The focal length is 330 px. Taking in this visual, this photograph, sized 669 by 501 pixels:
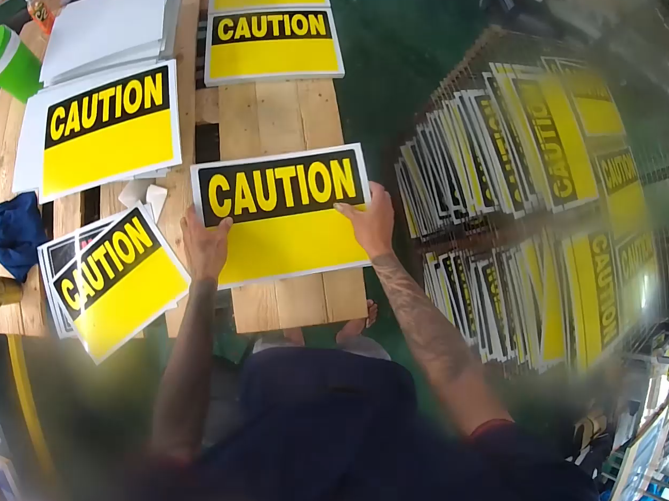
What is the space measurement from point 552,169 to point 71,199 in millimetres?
1164

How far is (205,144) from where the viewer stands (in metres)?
0.717

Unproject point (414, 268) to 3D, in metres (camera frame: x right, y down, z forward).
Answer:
(0.371, 0.086, 1.485)

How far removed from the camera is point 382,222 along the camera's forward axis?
1.936 feet

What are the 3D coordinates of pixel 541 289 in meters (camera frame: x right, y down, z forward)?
(0.524, 0.104, 0.706)

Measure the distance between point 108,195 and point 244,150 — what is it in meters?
0.358

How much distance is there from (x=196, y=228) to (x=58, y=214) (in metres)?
0.468

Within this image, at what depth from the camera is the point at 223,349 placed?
1.390m

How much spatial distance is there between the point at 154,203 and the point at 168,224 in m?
0.064

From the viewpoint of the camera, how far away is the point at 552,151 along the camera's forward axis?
62.3 cm

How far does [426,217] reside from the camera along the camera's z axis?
4.199 feet

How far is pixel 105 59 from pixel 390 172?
1528 millimetres

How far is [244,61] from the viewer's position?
2.238ft

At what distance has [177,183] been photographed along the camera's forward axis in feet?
2.251

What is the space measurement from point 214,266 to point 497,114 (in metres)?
0.763

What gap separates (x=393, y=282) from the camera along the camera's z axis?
539 mm

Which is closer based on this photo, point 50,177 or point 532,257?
point 50,177

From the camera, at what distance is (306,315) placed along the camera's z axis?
2.365ft

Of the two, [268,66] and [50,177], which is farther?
[268,66]

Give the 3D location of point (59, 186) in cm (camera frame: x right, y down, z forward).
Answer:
(-57.0, -12.7, 49.4)

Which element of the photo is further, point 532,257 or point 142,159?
point 532,257
